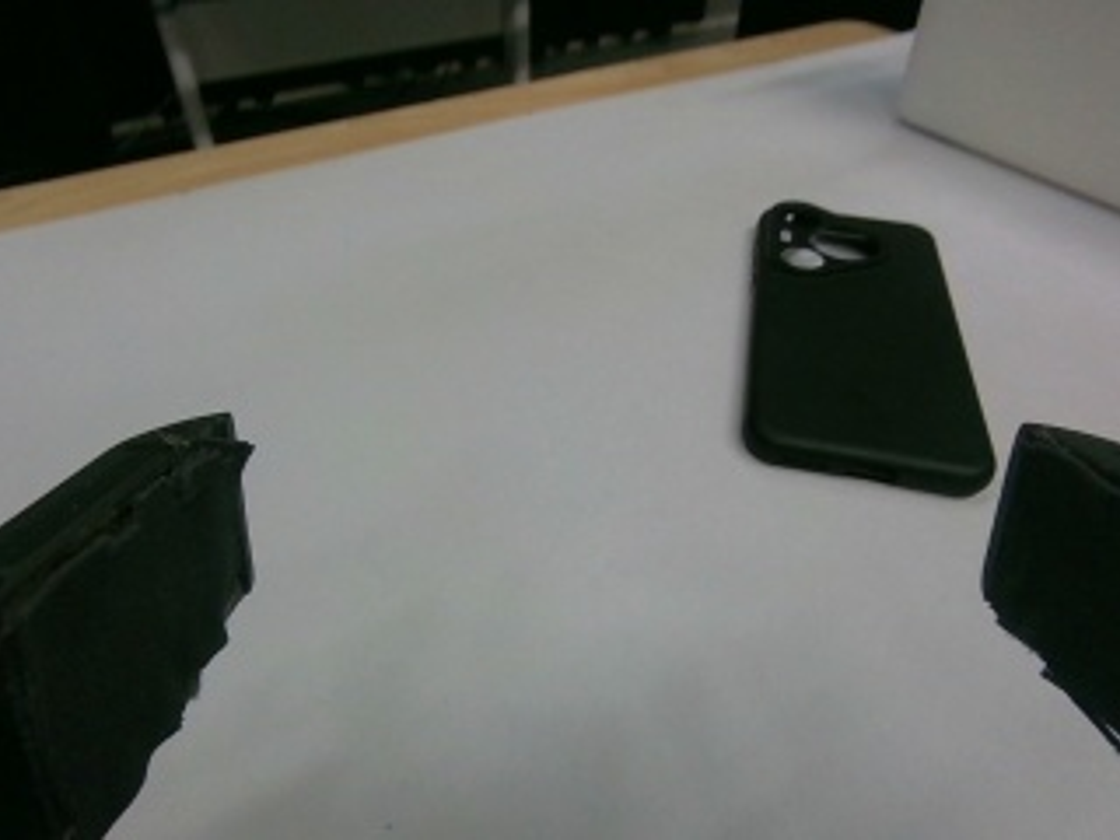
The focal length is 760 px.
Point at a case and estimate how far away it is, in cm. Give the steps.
Pixel: (859, 351)
Opposite edges: (750, 342), (963, 355)
Size in pixels = √((963 - 750)² + (355 - 342)²) = 213 px
Physical size ≈ 7.7 cm
Depth = focal length · physical size / size in pixels = 760 · 7.7 / 213 = 27.5 cm
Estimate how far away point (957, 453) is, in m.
0.235
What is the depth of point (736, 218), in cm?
36.4
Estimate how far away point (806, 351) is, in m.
0.271
